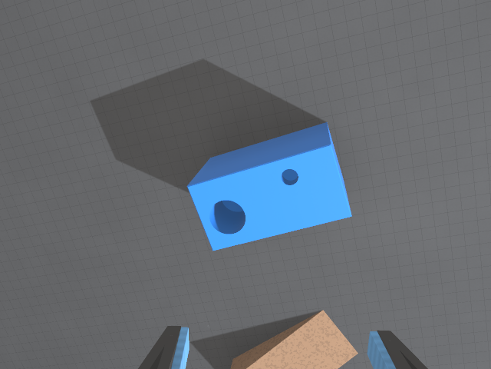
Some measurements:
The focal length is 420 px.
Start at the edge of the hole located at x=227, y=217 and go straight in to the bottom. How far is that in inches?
1.2
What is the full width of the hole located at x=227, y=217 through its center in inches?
0.8
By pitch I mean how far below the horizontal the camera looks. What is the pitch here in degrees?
69
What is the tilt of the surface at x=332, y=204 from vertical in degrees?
90
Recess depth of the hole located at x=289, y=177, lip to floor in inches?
0.3
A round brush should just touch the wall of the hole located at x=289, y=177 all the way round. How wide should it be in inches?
0.3
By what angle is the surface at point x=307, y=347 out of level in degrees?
16
